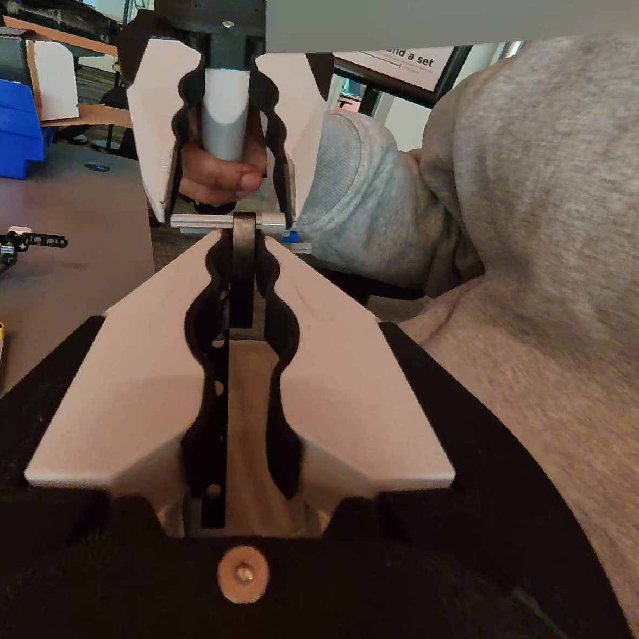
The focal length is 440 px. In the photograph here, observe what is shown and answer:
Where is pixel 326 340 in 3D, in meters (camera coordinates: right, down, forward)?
(0.001, 0.003, 0.091)

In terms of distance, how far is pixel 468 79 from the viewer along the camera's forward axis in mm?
317

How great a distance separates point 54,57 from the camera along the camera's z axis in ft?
1.349

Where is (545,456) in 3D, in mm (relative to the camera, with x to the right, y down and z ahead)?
(79, 47, 181)

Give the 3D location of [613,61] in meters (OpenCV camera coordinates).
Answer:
(0.134, -0.122, 0.217)

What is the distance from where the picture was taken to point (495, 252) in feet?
0.899

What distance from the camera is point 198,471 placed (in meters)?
0.072

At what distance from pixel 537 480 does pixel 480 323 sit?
20.1 cm

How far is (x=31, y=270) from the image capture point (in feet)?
0.997

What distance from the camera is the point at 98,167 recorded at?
0.535m

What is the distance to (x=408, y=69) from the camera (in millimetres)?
695

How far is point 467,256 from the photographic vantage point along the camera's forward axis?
14.30 inches

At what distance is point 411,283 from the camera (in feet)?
1.322

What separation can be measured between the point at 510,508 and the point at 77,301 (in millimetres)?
305

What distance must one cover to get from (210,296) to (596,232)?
174 mm

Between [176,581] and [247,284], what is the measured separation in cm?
8.8
